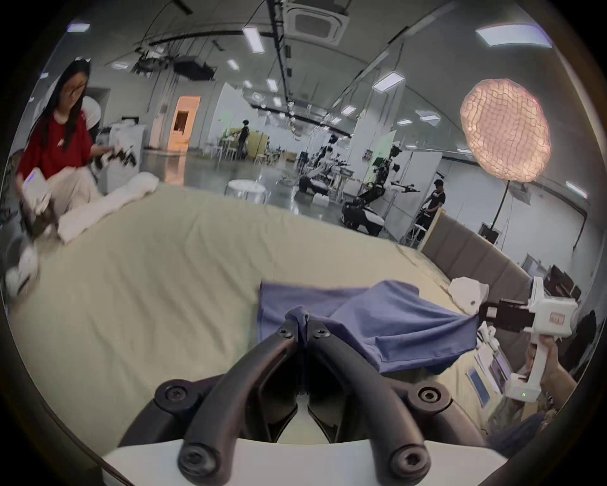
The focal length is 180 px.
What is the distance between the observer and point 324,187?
389.8cm

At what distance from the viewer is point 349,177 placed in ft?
13.12

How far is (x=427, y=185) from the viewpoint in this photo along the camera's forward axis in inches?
91.36

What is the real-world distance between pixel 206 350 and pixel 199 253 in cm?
28.3

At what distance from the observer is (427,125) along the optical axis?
17.934ft

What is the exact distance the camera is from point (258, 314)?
0.34m

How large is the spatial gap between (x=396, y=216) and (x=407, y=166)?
107.8cm

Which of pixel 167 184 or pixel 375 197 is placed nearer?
pixel 167 184

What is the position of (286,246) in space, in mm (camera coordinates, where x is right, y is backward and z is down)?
(-63, -634, 10)

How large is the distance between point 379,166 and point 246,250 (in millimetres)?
2680

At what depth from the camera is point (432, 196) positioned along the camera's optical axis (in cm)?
336.9

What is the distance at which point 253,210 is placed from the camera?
83.3cm

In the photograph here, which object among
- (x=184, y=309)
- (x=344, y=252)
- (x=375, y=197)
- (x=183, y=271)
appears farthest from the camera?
(x=375, y=197)

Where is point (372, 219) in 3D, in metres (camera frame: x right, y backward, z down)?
(1.074, -2.643, -0.371)

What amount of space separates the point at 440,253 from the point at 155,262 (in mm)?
1468

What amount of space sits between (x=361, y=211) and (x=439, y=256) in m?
1.71

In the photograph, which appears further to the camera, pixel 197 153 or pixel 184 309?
pixel 197 153

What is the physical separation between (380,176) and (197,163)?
458.5 centimetres

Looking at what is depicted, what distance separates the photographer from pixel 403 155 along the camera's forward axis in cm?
319.1

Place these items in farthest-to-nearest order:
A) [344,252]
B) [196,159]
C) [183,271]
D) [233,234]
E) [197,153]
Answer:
[197,153]
[196,159]
[344,252]
[233,234]
[183,271]

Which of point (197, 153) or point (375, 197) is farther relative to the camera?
point (197, 153)

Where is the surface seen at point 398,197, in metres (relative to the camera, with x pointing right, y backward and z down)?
(1.876, -3.178, -0.915)

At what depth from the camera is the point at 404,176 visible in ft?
10.11
